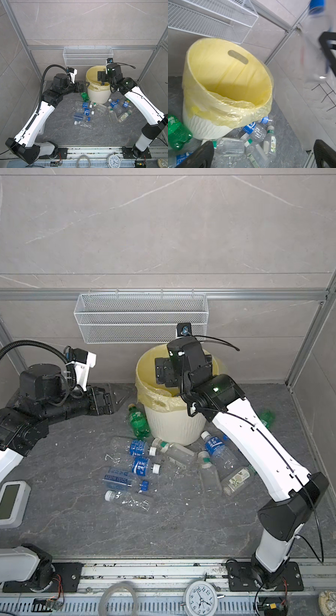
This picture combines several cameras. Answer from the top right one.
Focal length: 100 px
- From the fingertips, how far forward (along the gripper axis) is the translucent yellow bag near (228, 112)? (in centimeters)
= 11.7
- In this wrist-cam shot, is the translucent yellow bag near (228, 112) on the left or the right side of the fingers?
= left
